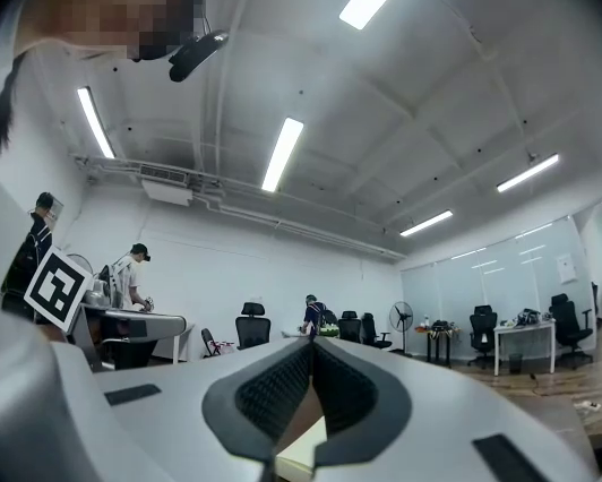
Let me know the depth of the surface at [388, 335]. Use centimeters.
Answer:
377 centimeters
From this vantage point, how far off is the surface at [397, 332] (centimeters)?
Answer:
386 centimeters
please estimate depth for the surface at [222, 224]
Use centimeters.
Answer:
335 centimeters
